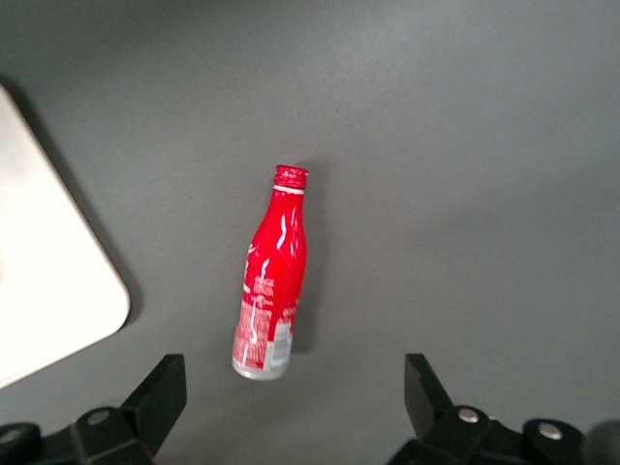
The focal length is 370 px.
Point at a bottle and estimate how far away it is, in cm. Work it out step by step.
Position in the image: (276, 251)
Edge pixels: (255, 379), (292, 166)
Apparent span = √((292 − 255)² + (379 − 166)²) = 216 px
Real span ≈ 17.7 cm
Distance = focal length × real span / apparent span = 370 × 17.7 / 216 = 30.3 cm
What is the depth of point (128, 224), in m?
0.340
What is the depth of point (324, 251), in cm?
34.5
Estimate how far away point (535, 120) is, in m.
0.327
